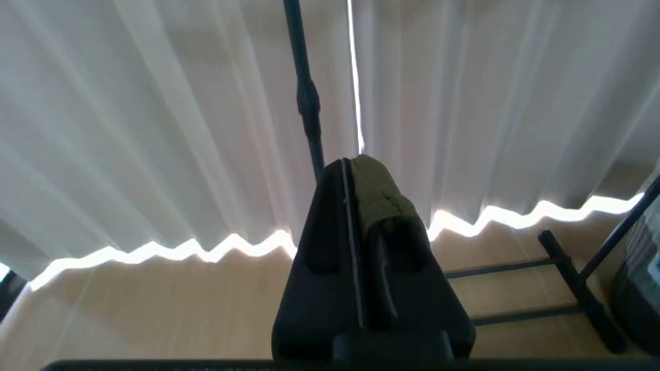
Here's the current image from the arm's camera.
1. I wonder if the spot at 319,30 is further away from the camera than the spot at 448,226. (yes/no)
no
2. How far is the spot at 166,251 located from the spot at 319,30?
39.9 inches
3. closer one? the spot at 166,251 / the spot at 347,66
the spot at 347,66
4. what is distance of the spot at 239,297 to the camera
44.3 inches
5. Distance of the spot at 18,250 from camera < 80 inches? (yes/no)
yes
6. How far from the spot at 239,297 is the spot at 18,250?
34.2 inches
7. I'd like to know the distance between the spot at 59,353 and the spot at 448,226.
54.4 inches
